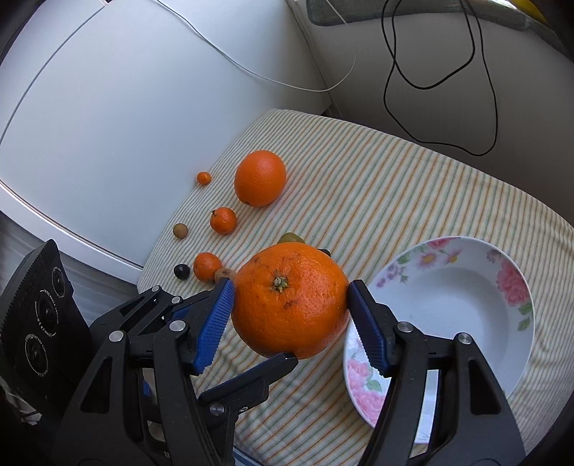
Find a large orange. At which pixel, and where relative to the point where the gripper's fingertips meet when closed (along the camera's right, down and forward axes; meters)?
(291,305), offset (0.000, 0.001, -0.029)

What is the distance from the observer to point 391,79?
0.33m

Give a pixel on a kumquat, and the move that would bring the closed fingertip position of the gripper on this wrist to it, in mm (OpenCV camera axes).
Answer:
(203, 177), offset (-153, -125, 244)

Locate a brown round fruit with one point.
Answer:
(180, 231)

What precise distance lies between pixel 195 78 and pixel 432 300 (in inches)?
17.70

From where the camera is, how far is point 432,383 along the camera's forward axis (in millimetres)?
123

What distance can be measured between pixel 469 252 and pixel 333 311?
13.8 centimetres

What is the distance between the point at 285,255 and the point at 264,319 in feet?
0.12

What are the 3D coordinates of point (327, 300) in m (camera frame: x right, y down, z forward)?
(0.019, 0.036, 0.104)

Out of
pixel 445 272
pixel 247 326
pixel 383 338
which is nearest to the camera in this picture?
pixel 383 338

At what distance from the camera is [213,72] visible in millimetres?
306

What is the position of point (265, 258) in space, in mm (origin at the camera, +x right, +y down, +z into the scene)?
(-12, 17, 120)

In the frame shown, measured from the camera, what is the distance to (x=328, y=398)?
0.16m

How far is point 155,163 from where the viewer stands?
0.32 meters

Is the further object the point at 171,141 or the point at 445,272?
the point at 171,141

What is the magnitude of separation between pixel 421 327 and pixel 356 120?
52.2cm

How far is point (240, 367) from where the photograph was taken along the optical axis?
0.20m

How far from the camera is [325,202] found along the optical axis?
10.21 inches

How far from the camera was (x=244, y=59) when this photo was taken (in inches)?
12.88

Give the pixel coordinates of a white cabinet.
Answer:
[90, 125]

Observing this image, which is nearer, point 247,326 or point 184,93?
point 247,326

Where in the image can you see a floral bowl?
(502, 280)
